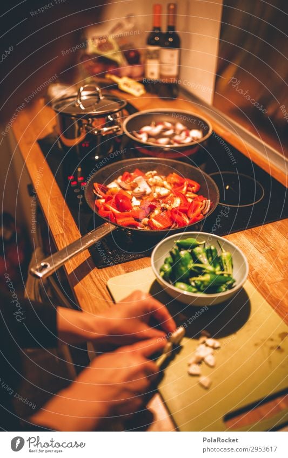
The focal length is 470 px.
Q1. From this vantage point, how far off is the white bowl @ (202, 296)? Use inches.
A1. 29.2 inches.

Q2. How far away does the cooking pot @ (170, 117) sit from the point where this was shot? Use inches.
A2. 50.2 inches.

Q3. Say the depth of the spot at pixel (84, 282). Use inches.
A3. 33.7 inches.

